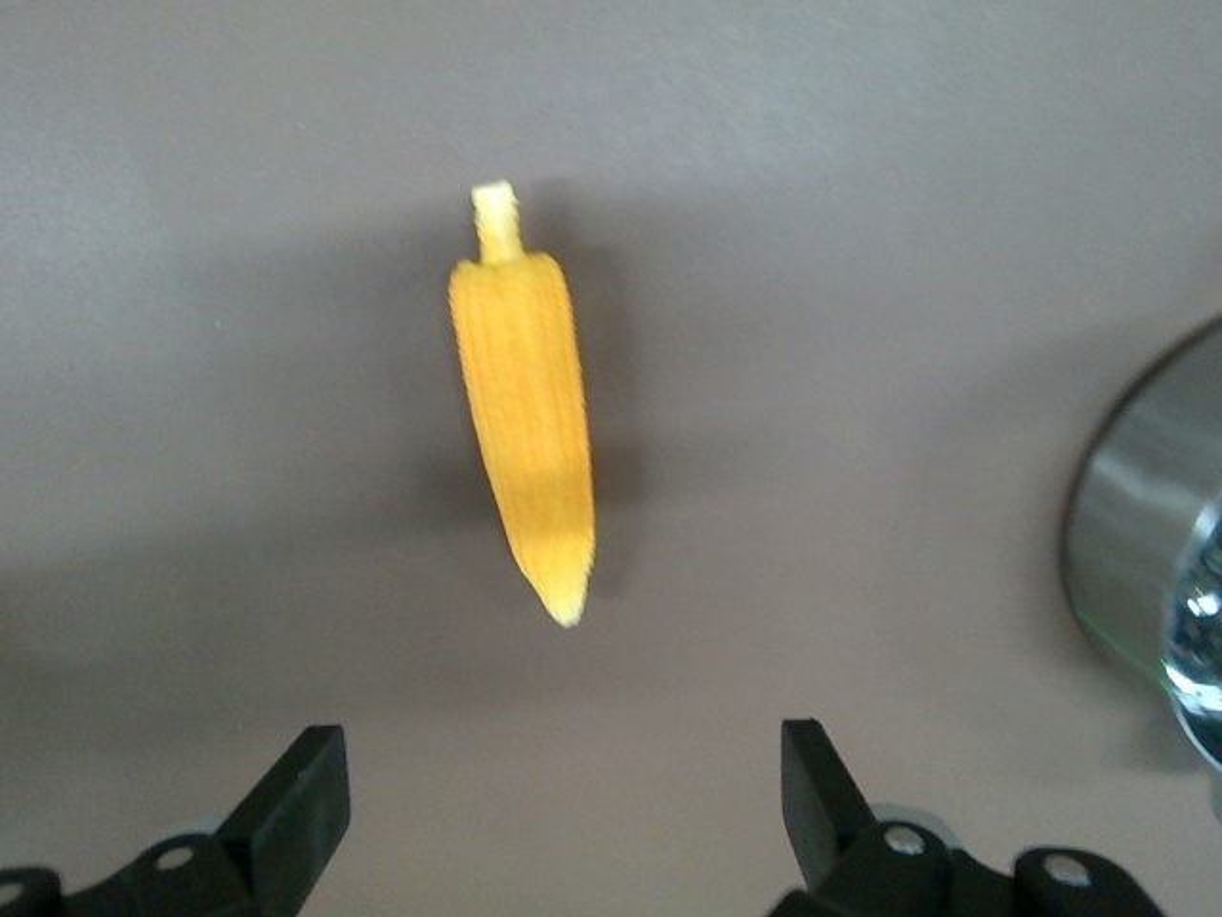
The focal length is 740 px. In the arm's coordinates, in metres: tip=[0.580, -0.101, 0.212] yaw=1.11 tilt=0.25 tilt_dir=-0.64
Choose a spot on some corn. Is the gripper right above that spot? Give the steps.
Corn: pixel (510, 306)
Where the gripper would land: (608, 429)
Error right in the image ≈ -0.040 m
Error up in the image ≈ 0.064 m
Image right, in the arm's axes = (cos(yaw), sin(yaw)) = (cos(1.11), sin(1.11)) = (0.445, 0.896)
Image up, in the arm's axes = (-sin(yaw), cos(yaw)) = (-0.896, 0.445)
Move = error right × image right + error up × image up = -0.040 × (0.445, 0.896) + 0.064 × (-0.896, 0.445) = (-0.075, -0.007) m
Target = tip + move = (0.580, -0.101) + (-0.075, -0.007) = (0.505, -0.108) m
Distance to move = √((-0.075)² + (-0.007)²) = 0.075 m
Lined up (within 0.02 m)? 0.075 ≥ 0.02, so no
